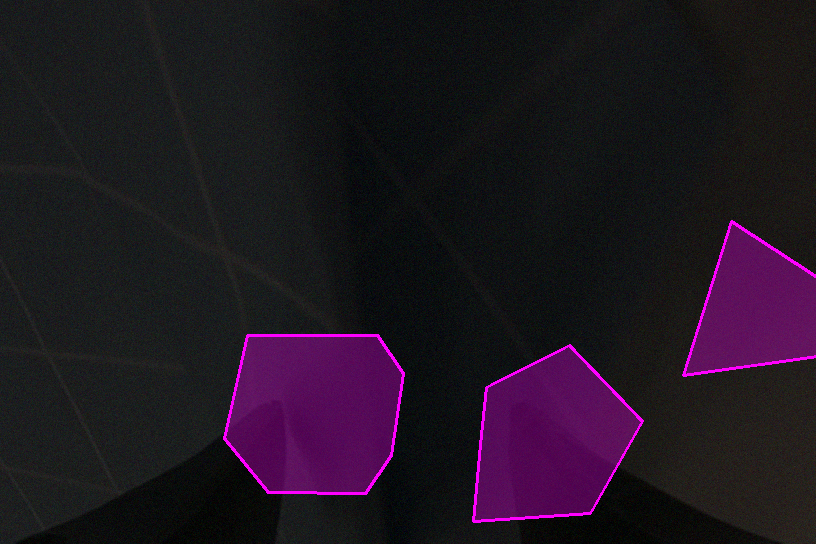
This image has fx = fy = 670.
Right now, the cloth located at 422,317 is 40 millimeters from the gripper tips.
